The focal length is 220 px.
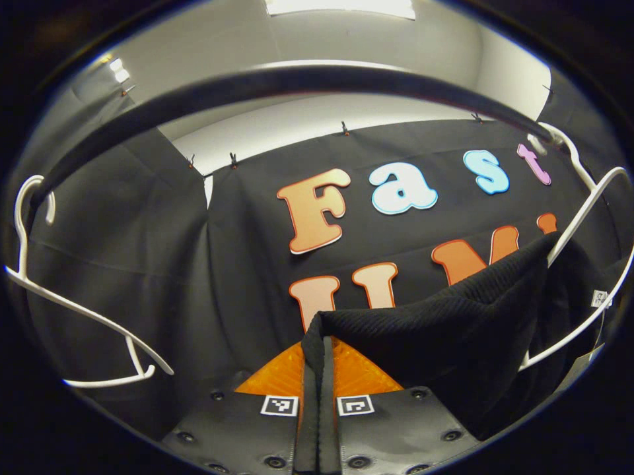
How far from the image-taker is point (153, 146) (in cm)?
53.2

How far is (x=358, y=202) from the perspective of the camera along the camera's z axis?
0.69m

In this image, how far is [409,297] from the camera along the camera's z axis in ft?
1.80

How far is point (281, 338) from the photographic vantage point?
64.8 cm

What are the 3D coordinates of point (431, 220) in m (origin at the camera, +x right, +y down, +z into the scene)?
(0.363, -0.062, 0.599)

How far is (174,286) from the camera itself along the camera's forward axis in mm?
539

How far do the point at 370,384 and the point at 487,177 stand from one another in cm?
84.0

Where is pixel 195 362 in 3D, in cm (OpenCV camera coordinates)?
(-37.2, 43.0, 45.5)

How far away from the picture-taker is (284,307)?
0.67m

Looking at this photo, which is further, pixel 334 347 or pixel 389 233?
pixel 389 233

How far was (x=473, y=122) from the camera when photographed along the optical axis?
657 millimetres

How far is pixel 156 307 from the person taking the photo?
1.427 ft

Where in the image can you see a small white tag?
(601,298)

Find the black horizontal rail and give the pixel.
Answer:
(267, 82)

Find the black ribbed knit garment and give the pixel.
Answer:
(458,316)

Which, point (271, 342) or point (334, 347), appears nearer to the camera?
point (334, 347)

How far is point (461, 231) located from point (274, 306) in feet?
2.24

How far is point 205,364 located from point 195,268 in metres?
0.39

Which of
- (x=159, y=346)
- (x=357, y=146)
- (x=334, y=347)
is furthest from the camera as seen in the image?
(x=357, y=146)

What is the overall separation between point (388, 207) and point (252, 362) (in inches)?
30.18

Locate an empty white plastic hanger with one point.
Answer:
(76, 306)
